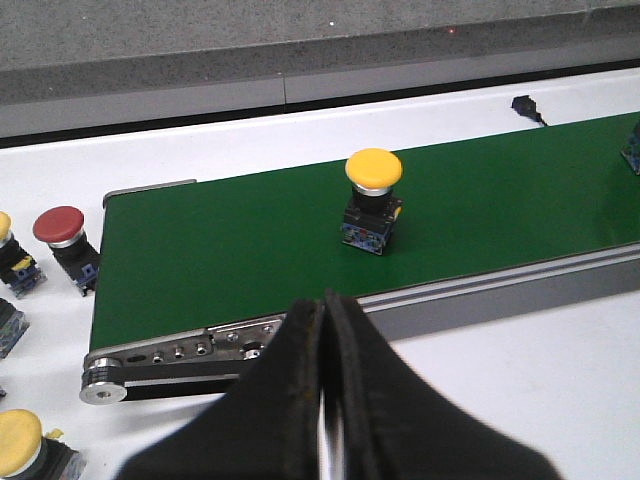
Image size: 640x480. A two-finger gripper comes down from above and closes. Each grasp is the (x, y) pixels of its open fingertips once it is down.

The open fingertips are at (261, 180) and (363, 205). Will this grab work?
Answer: No

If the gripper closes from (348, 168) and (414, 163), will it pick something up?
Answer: No

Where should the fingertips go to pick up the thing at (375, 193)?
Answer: [[327, 187], [416, 213]]

